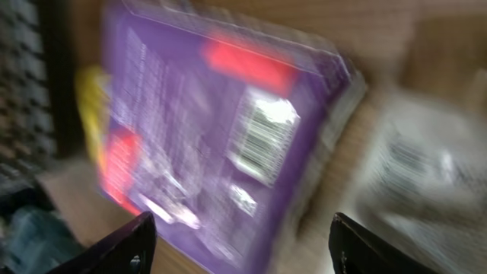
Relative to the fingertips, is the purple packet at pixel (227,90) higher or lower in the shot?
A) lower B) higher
B) higher
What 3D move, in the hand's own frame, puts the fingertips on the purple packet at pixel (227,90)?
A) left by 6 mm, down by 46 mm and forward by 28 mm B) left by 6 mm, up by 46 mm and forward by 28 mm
B) left by 6 mm, up by 46 mm and forward by 28 mm
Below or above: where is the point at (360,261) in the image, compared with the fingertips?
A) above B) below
B) below
